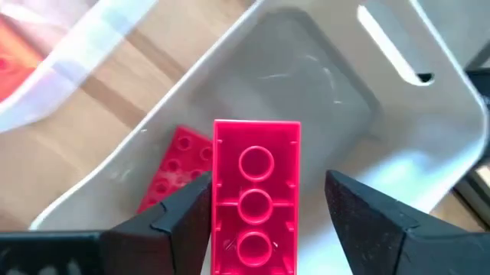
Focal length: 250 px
What distance is the red block at [256, 194] from the robot's fingertips?
=> ~2.0 centimetres
